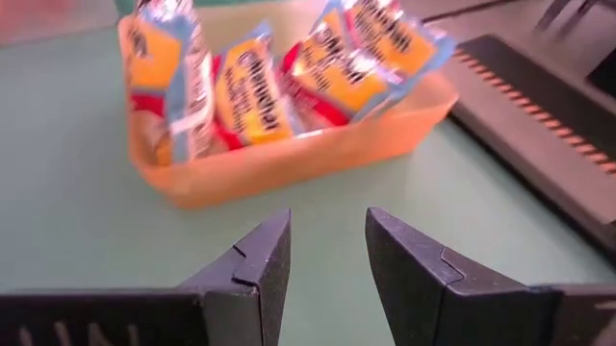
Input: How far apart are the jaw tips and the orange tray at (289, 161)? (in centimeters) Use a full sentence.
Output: The gap between the jaw tips and the orange tray at (289, 161) is about 13.2cm.
